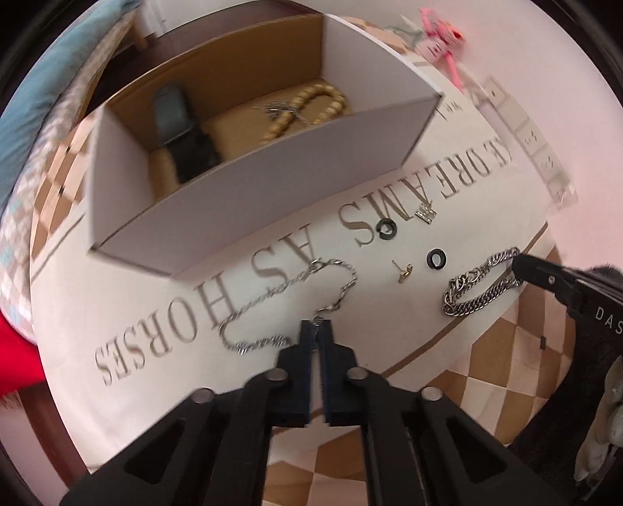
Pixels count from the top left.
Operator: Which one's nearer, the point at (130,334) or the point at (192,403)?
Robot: the point at (192,403)
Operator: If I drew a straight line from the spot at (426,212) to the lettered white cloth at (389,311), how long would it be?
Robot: 74 millimeters
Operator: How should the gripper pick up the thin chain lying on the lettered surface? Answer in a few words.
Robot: Pinch it gently and lift slowly
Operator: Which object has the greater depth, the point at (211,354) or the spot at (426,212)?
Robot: the spot at (426,212)
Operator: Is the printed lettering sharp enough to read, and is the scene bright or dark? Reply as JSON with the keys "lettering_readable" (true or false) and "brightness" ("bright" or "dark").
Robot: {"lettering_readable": true, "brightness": "bright"}
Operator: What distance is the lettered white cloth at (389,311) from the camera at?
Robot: 140 millimeters
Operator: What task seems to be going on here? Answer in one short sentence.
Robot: Jewellery seems to be getting picked up and put into a box.
